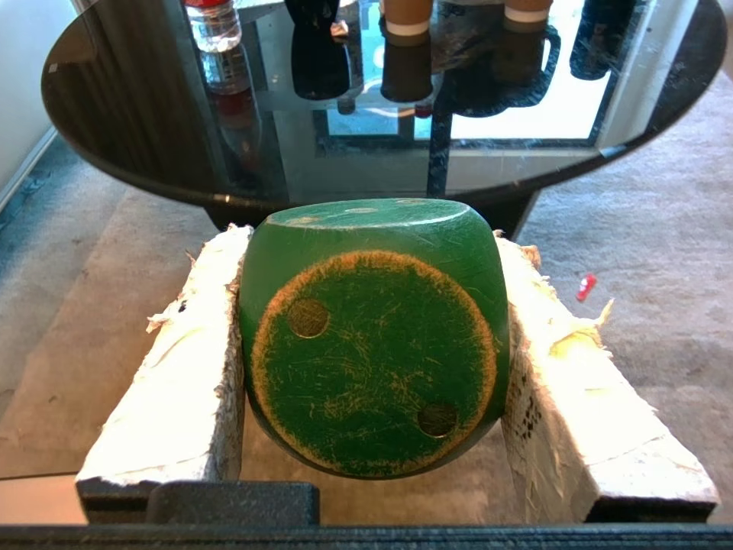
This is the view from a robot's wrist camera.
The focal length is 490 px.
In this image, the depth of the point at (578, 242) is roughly 40 in.
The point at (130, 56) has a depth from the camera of 27 in.
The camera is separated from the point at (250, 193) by 18 in.
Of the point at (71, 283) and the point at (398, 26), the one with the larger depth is the point at (71, 283).
